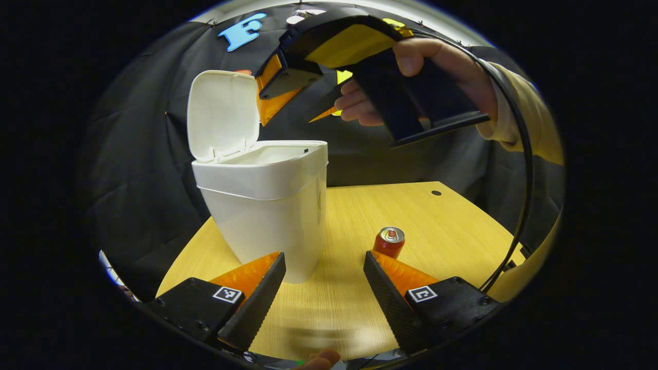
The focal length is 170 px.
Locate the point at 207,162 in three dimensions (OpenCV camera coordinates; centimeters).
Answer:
(-22.5, -5.6, 24.5)

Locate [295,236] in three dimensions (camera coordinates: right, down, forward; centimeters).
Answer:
(-4.9, 8.1, 23.2)

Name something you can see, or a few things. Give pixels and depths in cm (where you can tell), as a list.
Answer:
- pale sleeve (529, 113)
- white garbage bin (267, 216): 20.5 cm

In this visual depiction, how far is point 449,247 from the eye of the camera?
0.338 m

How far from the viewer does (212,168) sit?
7.45 inches

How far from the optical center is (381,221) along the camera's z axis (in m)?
0.485

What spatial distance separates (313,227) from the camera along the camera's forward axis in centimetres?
28.7

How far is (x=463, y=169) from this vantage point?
69.4cm

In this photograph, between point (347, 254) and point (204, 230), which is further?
point (204, 230)

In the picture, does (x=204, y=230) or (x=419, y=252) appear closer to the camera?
(x=419, y=252)

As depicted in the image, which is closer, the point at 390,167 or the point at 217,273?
the point at 217,273

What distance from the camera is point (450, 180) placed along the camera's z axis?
2.431 ft

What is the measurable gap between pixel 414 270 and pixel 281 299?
279 millimetres

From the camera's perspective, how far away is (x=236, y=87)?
0.789 ft

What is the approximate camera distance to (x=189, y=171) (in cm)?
57.4

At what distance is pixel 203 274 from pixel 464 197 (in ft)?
4.234

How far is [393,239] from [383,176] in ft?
1.641

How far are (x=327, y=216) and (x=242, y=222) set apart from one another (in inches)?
13.08
